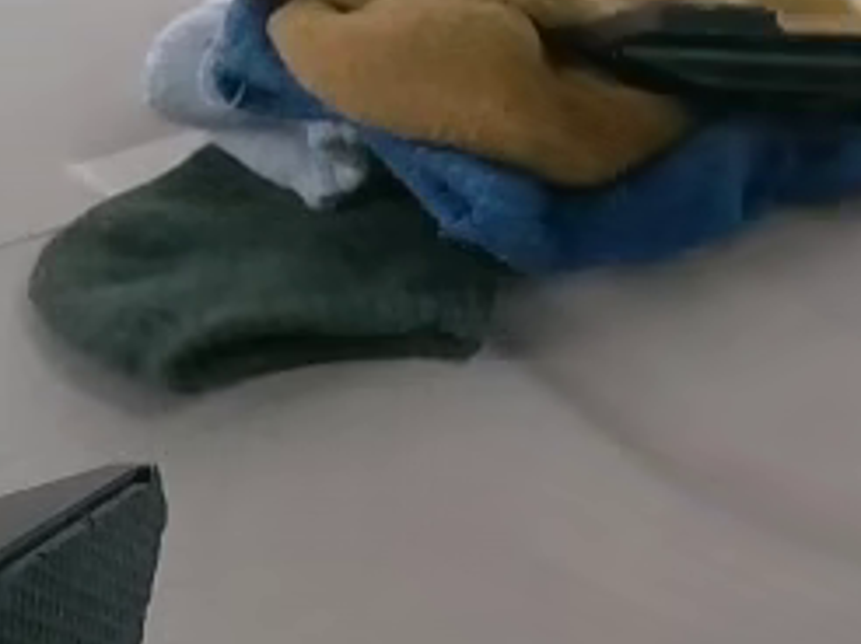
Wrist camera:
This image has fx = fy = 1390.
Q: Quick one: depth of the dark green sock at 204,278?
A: 29.8 cm
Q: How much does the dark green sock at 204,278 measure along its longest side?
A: 9.1 cm
